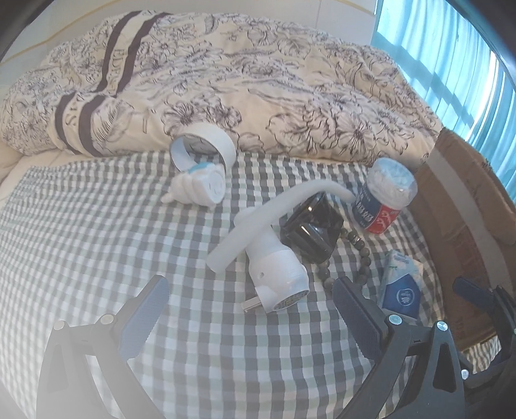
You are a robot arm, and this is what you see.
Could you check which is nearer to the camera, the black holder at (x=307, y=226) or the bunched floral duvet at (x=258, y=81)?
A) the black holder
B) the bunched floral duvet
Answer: A
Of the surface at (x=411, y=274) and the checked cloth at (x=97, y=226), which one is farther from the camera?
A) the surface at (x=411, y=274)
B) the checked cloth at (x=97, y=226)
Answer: B
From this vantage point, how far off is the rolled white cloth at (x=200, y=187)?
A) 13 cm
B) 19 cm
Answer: B
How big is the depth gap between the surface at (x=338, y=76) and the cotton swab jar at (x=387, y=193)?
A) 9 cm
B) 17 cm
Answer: B
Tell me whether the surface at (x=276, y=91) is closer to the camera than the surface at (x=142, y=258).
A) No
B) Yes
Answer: A
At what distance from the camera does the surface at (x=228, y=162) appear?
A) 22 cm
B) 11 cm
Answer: A
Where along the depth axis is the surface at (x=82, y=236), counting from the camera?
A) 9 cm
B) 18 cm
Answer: B
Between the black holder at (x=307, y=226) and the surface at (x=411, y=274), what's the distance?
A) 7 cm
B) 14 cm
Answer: B
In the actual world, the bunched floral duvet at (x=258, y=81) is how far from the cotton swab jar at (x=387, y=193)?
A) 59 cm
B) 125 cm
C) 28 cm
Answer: C
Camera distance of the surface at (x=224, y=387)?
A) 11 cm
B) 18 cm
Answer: A
